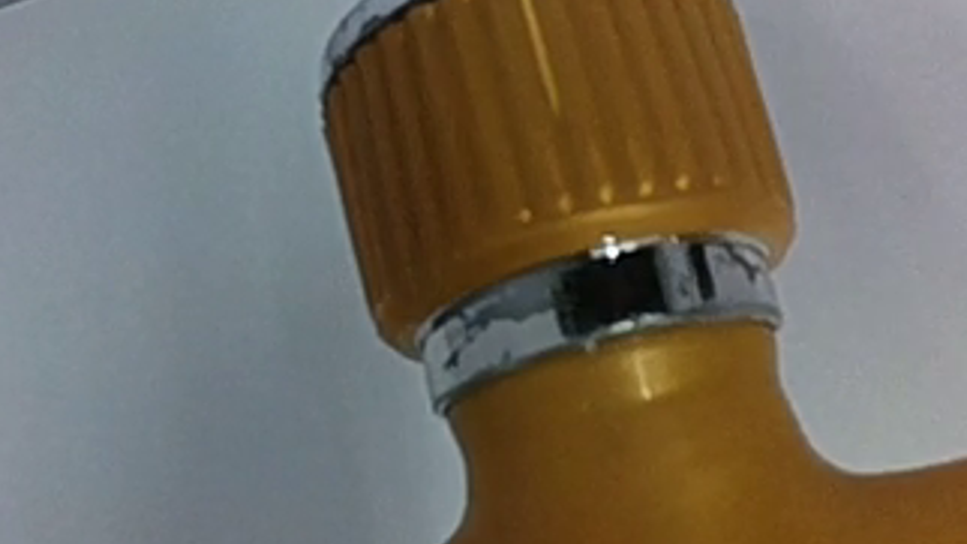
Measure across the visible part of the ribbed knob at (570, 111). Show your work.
Physical size ≈ 3.6 cm
Edge pixels: (337, 174), (749, 63)
Apparent size = sqrt((749 - 337)^2 + (174 - 63)^2) = 427 px
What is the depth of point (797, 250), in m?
0.293
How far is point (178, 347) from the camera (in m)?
0.301
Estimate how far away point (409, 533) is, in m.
0.264
